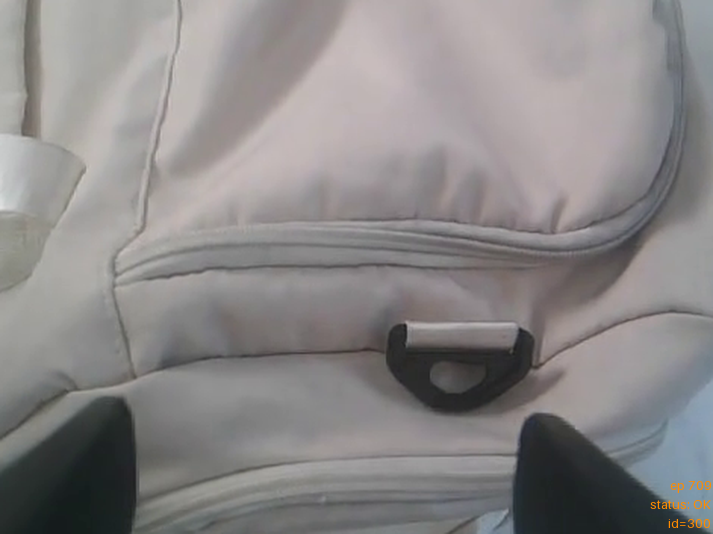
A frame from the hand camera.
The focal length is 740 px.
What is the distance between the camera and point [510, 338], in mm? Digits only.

257

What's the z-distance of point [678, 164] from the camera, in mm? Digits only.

284

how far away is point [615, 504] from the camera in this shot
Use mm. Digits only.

91

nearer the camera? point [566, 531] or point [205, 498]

point [566, 531]

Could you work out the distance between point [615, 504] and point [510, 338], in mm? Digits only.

168

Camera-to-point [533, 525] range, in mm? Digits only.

115

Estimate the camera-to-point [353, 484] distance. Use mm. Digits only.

245

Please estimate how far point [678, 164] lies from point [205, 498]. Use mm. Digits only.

207

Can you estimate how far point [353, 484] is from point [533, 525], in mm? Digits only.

137

